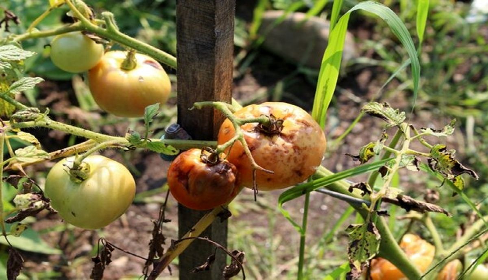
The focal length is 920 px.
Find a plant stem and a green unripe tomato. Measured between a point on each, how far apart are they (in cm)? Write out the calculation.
Plant stem: at (107, 137), depth: about 64.7 cm
Green unripe tomato: at (90, 191), depth: about 63.1 cm
Gap in the image plane: about 3.8 cm
Depth gap = 64.7 - 63.1 = 1.6 cm
Distance = sqrt(gap in the image plane^2 + depth gap^2) = sqrt(3.8^2 + 1.6^2) = 4.1 cm
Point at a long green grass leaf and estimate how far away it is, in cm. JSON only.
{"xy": [322, 184], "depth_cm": 66.7}
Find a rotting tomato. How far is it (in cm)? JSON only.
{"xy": [275, 146], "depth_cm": 62.3}
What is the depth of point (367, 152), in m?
0.638
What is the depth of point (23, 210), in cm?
61.1
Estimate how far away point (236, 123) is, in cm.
61.5
